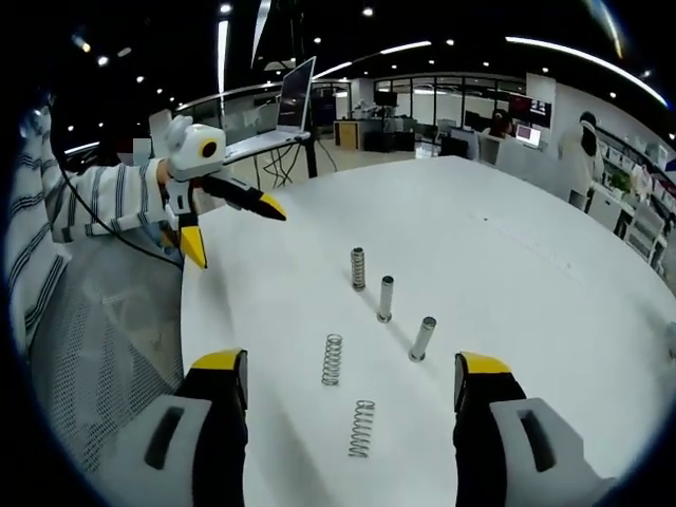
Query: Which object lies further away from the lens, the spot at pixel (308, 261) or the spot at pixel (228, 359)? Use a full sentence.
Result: Ranking the spot at pixel (308, 261) and the spot at pixel (228, 359) by depth, the farther comes out as the spot at pixel (308, 261).
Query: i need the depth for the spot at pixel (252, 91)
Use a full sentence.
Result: Relative to the camera, the spot at pixel (252, 91) sits at a depth of 441.5 centimeters.
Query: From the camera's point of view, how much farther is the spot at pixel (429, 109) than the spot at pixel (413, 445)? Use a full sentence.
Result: The extra depth of the spot at pixel (429, 109) over the spot at pixel (413, 445) is 435.3 centimeters.
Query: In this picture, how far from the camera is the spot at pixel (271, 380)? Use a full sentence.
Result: From the viewpoint of this photo, the spot at pixel (271, 380) is 18.6 centimeters away.
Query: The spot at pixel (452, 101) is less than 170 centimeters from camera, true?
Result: no
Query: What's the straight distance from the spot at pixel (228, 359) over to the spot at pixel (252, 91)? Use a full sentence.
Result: Between the spot at pixel (228, 359) and the spot at pixel (252, 91), the distance is 677.4 centimeters.
